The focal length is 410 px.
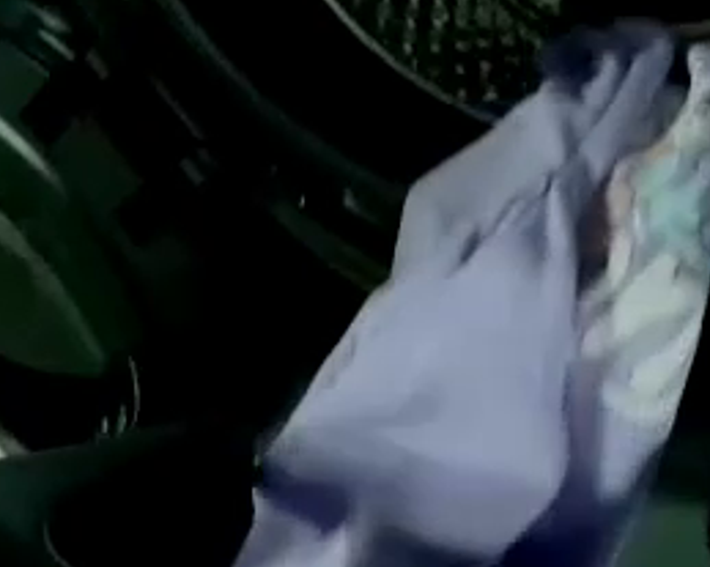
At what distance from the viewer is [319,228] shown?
27.2cm

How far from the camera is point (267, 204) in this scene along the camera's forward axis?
27.5 cm

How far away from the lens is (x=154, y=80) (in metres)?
0.218

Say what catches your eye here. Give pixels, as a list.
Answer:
- purple garment (486, 412)

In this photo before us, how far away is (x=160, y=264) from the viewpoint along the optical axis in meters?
0.260
